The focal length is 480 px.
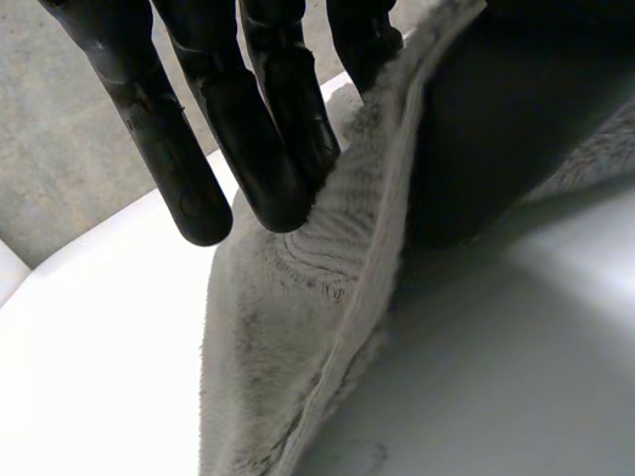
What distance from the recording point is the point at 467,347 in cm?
12.3

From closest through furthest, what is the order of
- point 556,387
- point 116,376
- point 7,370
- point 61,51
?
point 556,387
point 116,376
point 7,370
point 61,51

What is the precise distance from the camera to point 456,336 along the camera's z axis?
0.418 feet

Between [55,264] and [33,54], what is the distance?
9.53 inches

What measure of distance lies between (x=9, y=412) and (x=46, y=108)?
1.404ft

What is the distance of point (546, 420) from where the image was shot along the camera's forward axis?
0.322 ft

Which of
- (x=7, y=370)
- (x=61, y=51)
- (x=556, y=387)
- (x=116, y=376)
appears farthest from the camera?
(x=61, y=51)

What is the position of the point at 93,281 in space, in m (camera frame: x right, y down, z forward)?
(-0.183, 0.036, 0.400)

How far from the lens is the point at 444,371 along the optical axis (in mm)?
120

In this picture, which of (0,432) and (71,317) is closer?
(0,432)

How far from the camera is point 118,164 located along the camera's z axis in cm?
61.6

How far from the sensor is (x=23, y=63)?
56.0 cm

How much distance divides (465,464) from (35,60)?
634 millimetres

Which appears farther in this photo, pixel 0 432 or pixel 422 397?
pixel 0 432

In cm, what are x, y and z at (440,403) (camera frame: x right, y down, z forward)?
(3.0, 4.0, 11.3)

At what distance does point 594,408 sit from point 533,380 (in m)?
0.014

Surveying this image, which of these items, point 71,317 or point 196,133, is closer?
point 71,317

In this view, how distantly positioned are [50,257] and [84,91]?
21.2 centimetres

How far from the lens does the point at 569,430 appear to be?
95 mm

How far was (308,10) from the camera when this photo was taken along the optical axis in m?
0.599

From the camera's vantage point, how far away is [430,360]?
0.125 metres

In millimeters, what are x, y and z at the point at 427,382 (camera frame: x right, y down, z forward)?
(28, 37, 120)

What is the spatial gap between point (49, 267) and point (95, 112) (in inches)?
7.57
